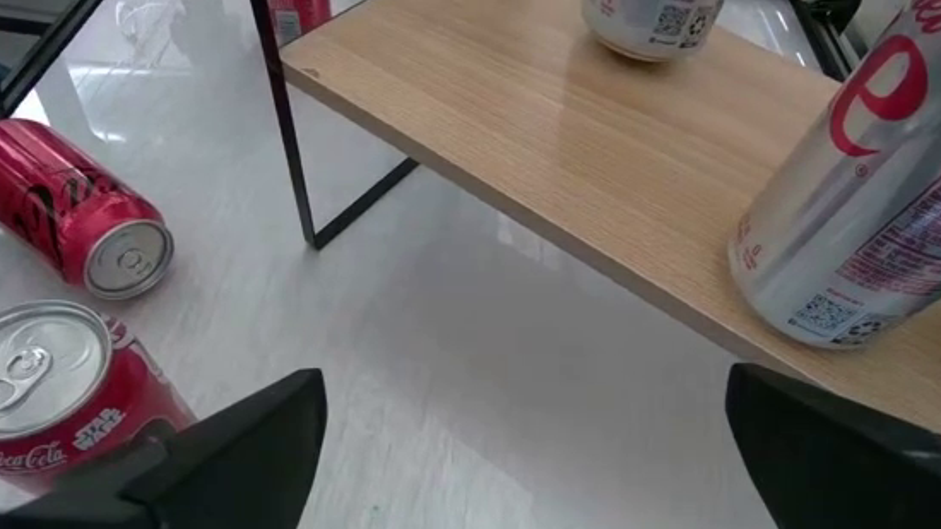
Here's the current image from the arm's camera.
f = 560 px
1. Suppose I flip the picture like a mirror. Where does the silver can @ x=885, y=213 land relative to the red can @ x=53, y=389: right or left?
Left
2. To carry something from the silver can @ x=885, y=213 over to the red can @ x=53, y=389, which direction in the camera image does the arm travel, left or right?
Left
